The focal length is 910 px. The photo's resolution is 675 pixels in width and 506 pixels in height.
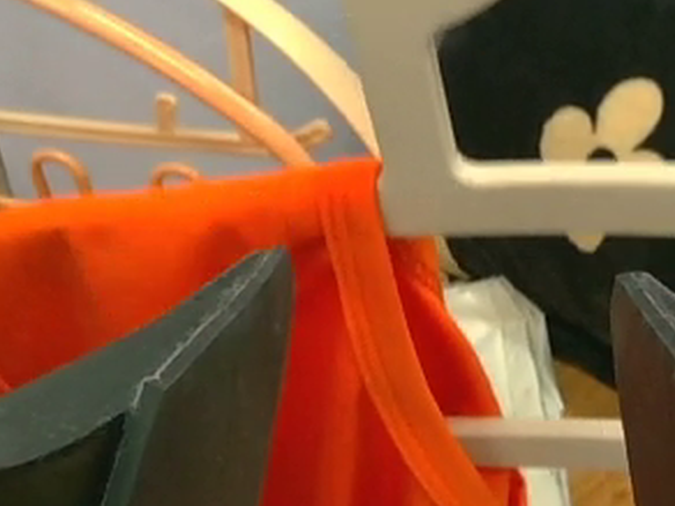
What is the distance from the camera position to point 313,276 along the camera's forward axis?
0.688ft

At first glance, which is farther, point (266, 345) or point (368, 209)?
point (368, 209)

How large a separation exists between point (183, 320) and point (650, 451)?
60 mm

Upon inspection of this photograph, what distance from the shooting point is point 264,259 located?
0.467ft

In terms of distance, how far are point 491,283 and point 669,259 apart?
0.20m

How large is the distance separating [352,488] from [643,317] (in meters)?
0.14

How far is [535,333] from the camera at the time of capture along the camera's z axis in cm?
70.7

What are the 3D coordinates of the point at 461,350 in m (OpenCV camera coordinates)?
(0.034, 0.027, 0.250)

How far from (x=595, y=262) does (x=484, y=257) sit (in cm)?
12.4

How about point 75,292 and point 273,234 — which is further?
point 75,292

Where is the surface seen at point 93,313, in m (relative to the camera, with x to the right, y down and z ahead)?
(-0.061, 0.015, 0.241)

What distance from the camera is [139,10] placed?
63.9 centimetres

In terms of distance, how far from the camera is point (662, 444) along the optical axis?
0.11 metres

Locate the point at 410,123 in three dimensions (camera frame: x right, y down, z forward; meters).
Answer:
(0.015, -0.027, 0.184)

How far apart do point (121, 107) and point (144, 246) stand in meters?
0.47

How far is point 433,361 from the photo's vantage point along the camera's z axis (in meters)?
0.24

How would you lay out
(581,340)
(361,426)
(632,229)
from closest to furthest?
(632,229), (361,426), (581,340)

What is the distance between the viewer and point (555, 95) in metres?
0.60

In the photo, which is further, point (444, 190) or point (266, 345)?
point (444, 190)

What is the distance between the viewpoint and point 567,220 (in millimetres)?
189

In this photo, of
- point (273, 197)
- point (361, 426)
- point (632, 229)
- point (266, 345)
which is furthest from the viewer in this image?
point (361, 426)

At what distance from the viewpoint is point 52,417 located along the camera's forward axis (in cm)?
8.4

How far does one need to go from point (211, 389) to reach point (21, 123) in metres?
0.30
